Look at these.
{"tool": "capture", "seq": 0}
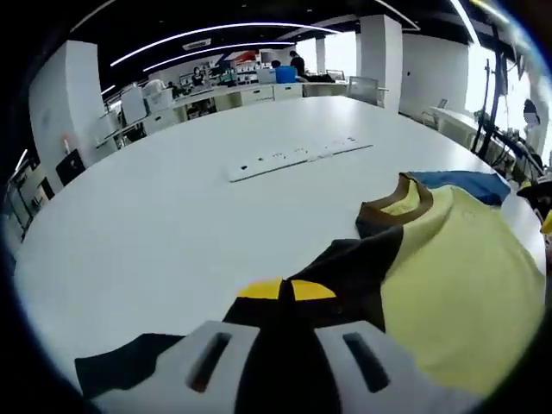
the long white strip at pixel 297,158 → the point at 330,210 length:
131 millimetres
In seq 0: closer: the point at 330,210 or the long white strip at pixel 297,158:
the point at 330,210
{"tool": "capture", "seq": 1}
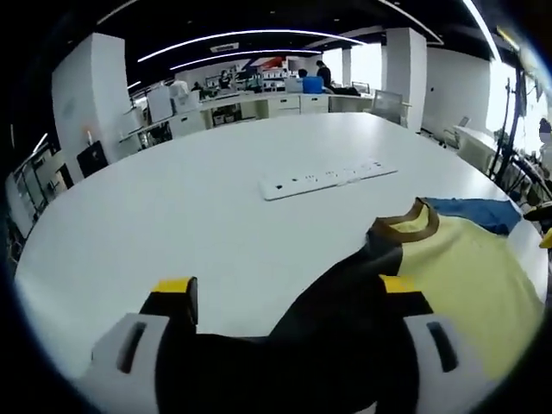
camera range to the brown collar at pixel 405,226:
215 millimetres
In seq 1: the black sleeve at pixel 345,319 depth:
133 millimetres
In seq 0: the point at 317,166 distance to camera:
278 millimetres
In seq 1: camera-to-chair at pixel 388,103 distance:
2069 millimetres
